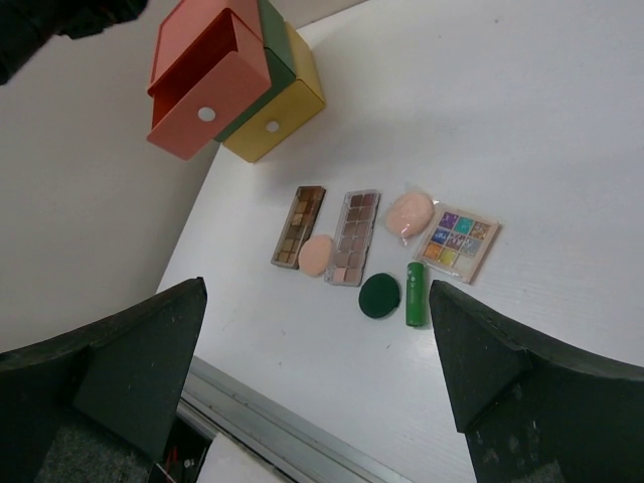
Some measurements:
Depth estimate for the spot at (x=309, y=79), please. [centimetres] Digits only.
66.0
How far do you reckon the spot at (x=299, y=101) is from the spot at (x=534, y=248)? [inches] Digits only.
17.4
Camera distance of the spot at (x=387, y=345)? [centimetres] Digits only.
42.6
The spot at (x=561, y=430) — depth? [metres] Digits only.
0.062
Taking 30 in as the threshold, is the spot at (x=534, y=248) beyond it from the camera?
No
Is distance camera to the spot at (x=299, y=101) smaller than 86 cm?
Yes
